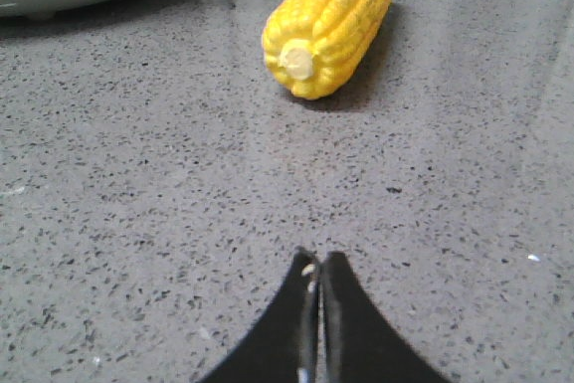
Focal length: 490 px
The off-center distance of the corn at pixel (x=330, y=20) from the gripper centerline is 0.5 centimeters right.
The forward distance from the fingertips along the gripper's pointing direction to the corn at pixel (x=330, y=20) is 13.8 centimeters.
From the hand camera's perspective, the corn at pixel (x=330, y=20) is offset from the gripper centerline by 4.9 centimeters up.
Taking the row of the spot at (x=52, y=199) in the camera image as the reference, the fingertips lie below it.
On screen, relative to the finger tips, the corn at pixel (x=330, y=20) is higher.
